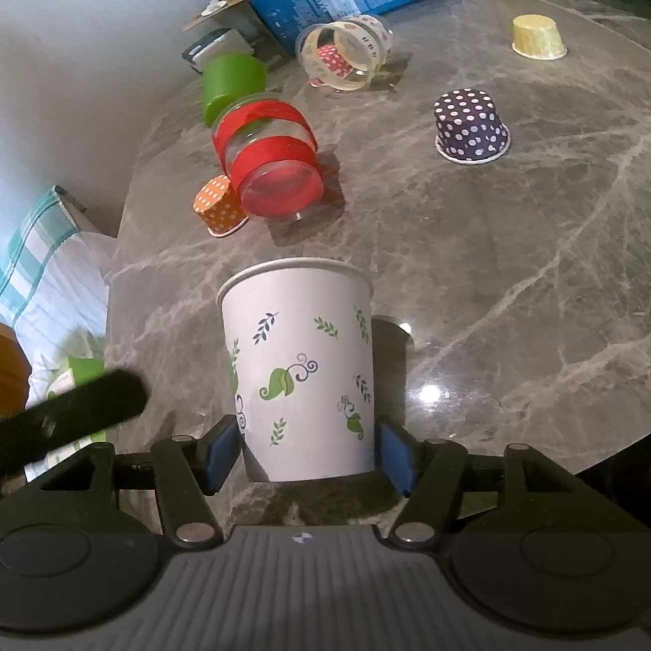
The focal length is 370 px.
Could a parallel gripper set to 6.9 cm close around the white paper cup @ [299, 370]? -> yep
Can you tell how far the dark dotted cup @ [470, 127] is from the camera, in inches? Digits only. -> 6.7
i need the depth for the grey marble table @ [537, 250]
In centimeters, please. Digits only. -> 15.4
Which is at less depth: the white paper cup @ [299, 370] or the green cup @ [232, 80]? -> white paper cup
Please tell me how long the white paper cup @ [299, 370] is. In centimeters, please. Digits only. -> 7.3
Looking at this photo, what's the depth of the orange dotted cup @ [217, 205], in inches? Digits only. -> 10.1
